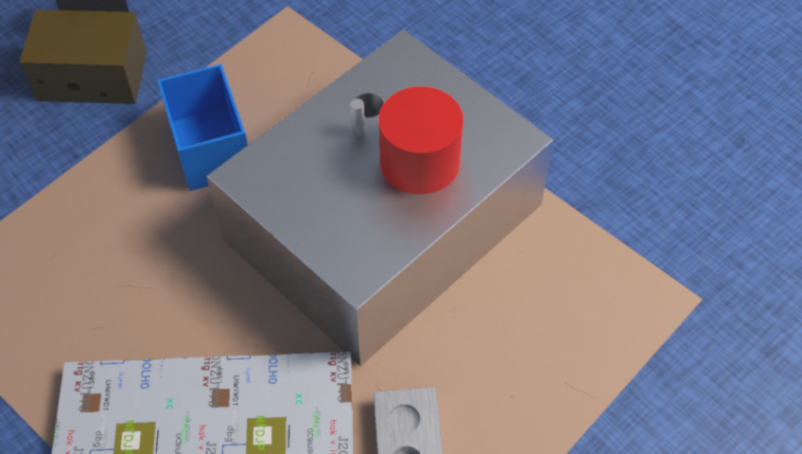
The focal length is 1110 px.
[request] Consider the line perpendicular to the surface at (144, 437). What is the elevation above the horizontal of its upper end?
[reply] 90 deg
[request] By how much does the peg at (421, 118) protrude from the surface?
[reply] 4.4 cm
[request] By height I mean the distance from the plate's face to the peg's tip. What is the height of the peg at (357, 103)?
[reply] 2.9 cm
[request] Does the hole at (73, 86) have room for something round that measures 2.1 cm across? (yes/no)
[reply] no
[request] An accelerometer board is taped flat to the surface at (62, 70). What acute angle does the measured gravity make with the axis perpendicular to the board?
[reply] 90 deg
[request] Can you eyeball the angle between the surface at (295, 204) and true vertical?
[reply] 90 deg
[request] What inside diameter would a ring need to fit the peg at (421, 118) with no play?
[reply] 5.2 cm
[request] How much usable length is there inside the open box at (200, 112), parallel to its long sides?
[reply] 6.3 cm
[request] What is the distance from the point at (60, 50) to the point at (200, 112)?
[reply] 11.0 cm
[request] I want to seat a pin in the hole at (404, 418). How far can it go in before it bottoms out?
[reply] 0.4 cm
